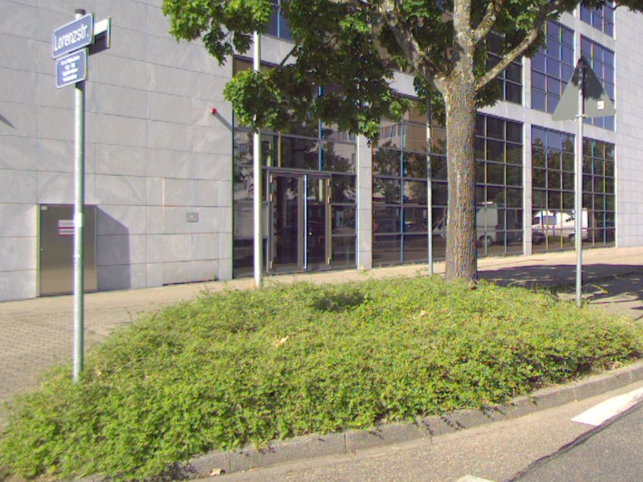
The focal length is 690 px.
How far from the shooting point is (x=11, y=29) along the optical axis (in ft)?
43.5

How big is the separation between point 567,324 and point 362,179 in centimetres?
1423

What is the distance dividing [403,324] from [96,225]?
381 inches

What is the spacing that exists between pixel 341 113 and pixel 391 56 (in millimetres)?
1228

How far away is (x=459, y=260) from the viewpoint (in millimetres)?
8451

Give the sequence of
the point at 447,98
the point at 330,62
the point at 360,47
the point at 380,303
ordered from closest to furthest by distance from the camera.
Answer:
the point at 380,303
the point at 447,98
the point at 360,47
the point at 330,62

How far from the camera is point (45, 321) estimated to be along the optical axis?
940 cm

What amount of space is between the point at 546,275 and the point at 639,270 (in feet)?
12.6

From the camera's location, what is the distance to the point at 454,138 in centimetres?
841

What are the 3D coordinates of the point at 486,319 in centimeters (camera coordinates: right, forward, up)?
(158, 649, -71)

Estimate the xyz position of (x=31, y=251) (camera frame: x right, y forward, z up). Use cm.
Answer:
(-536, 1366, -17)

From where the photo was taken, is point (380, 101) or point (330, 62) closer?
point (380, 101)

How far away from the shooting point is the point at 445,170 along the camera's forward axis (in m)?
8.51

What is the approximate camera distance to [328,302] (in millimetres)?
7432

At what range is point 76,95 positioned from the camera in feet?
16.1

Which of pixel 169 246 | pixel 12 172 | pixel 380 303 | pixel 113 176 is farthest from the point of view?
pixel 169 246

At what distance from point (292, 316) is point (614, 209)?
33250mm

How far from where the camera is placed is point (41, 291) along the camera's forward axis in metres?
13.8

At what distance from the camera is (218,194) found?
16693 mm

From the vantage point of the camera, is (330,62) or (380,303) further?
(330,62)

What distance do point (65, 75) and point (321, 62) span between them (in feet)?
22.5

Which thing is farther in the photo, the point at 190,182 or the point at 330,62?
the point at 190,182

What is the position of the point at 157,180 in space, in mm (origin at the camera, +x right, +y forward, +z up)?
(-3520, 15540, 1288)
